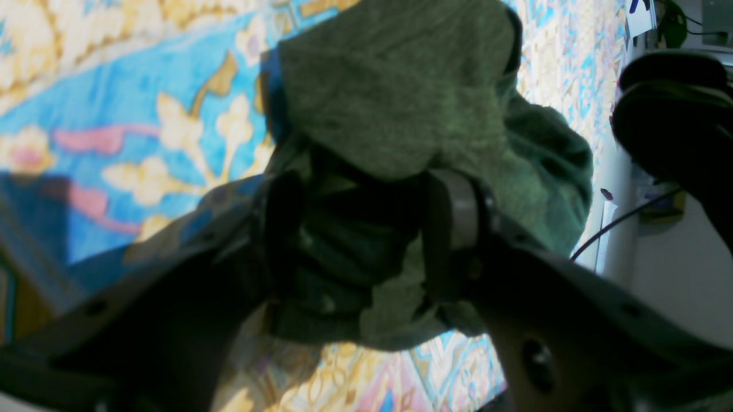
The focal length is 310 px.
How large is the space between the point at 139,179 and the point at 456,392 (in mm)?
268

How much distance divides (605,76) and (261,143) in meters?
0.716

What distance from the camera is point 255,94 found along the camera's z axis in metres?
0.109

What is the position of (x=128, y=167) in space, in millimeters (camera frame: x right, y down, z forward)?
(-68, -12, 86)

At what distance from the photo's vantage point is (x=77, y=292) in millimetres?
80

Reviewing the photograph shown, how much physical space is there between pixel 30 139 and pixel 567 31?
478 millimetres

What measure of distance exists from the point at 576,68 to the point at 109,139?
52.7 centimetres

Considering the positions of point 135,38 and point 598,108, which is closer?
point 135,38

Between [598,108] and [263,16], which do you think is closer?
[263,16]

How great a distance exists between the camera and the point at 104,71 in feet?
0.262

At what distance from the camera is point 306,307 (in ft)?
0.393

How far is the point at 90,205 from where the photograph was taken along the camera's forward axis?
0.081m

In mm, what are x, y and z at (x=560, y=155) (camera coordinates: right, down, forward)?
(107, -31, 176)

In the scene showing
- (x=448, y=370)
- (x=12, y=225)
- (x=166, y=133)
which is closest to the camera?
(x=12, y=225)

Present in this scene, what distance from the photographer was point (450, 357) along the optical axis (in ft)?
0.801

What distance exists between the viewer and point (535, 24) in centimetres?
29.5

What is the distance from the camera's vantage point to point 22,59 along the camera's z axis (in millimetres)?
69

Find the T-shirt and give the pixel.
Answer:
[400, 96]
